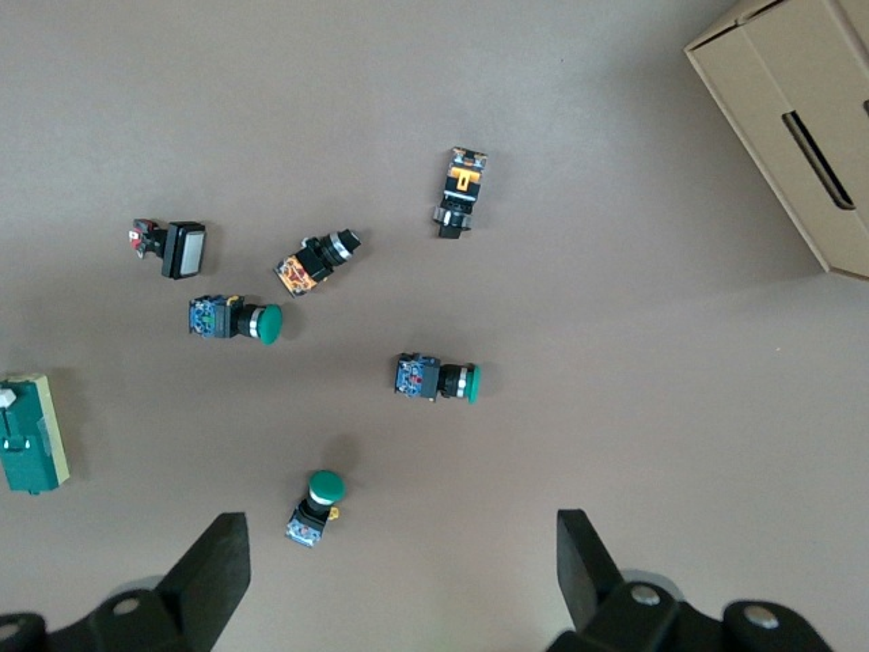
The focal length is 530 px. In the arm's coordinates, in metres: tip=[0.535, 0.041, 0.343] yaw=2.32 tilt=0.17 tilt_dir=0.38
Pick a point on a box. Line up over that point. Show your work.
Box: pixel (782, 64)
Where the gripper would land: (444, 293)
Offset right in the picture ≈ 0.227 m
Offset up in the picture ≈ 0.173 m
Picture right, in the arm's axes = (cos(yaw), sin(yaw)) = (cos(2.32), sin(2.32)) = (-0.681, 0.732)
Picture up, in the arm's axes = (-sin(yaw), cos(yaw)) = (-0.732, -0.681)
Move = offset right * picture right + offset up * picture up = 0.227 * (-0.681, 0.732) + 0.173 * (-0.732, -0.681) = (-0.281, 0.048) m
Target = tip + move = (0.535, 0.041) + (-0.281, 0.048) = (0.254, 0.089) m
Distance to move = sqrt((-0.281)^2 + 0.048^2) = 0.285 m
Lined up before the move (within 0.02 m)? 0.285 >= 0.02, so no
